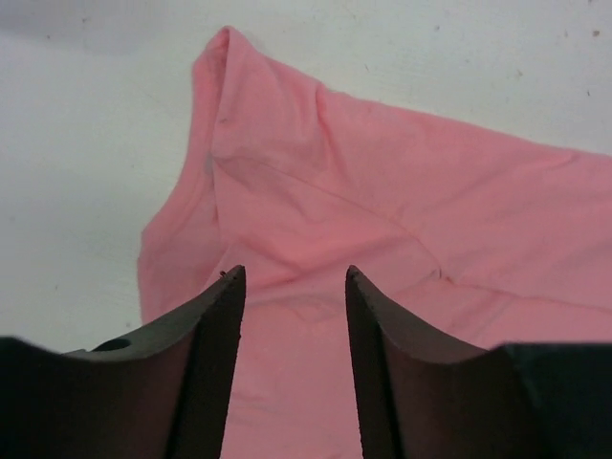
**Can you tell how far pixel 138,226 is from the camera? Give it in cm. Leave out the unit.**
28.3

**How far back from the lens is pixel 35,208? Give it in cm. Leave out the unit.**
27.9

**What's the distance to pixel 371,229 from the camera position? Give it in cm. Leave out the unit.**
28.9

**Give me the depth of pixel 476,190. Give it in cm. Leave out the unit.**
28.8

**Where along the depth axis is pixel 234,380, counting from the camera? Give it in cm. Leave out the unit.**
29.1

**Can you tell how far pixel 543,289 is from the camera? Give it in cm. Leave out the unit.**
29.6

